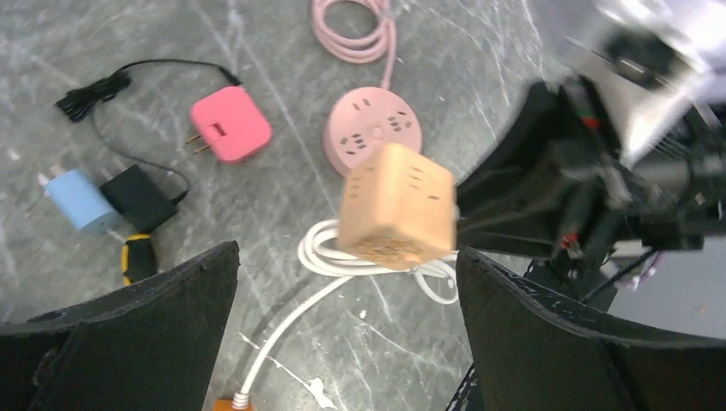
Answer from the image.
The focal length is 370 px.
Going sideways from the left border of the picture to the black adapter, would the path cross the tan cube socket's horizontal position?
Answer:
No
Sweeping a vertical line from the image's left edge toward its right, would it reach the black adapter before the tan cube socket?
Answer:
Yes
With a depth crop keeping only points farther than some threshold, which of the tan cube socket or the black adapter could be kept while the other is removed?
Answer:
The black adapter
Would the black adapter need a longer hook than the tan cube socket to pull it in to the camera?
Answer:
Yes
